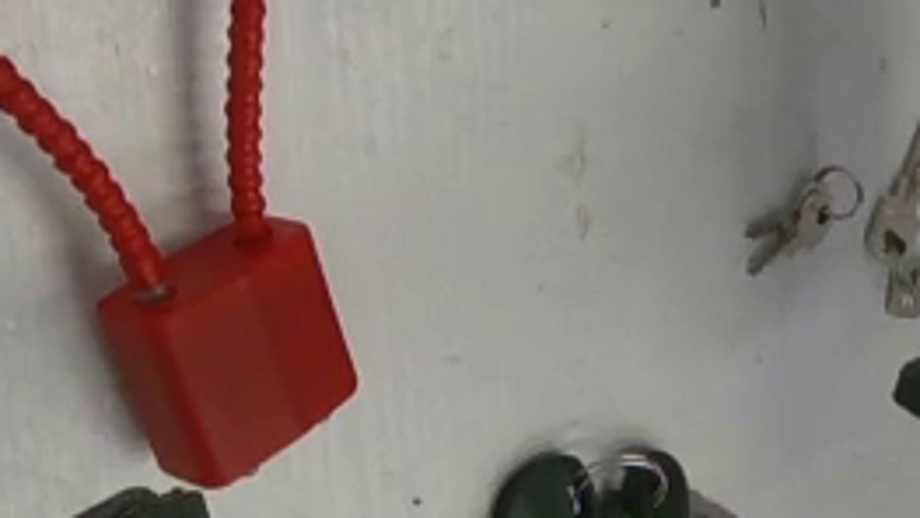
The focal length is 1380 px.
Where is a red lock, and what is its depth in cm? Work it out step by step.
Pixel: (232, 362)
Endpoints: (131, 404), (331, 304)
Size in the image = √((331 − 131)² + (404 − 304)²) = 224 px
Physical size ≈ 3.4 cm
Depth = focal length × physical size ÷ size in the image = 1380 × 3.4 ÷ 224 = 20.9 cm
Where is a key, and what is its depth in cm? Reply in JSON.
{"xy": [543, 509], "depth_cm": 28.3}
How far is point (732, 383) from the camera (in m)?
0.333
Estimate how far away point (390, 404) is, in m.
0.255
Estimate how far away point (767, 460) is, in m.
0.351
